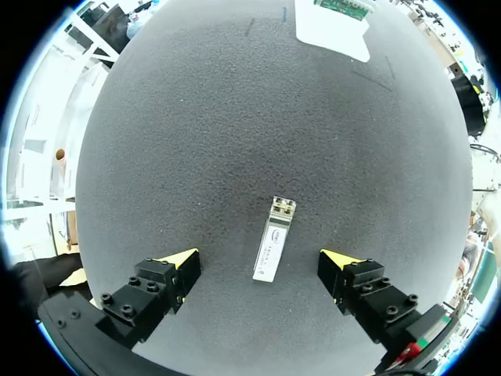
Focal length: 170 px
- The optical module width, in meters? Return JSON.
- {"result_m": 0.014}
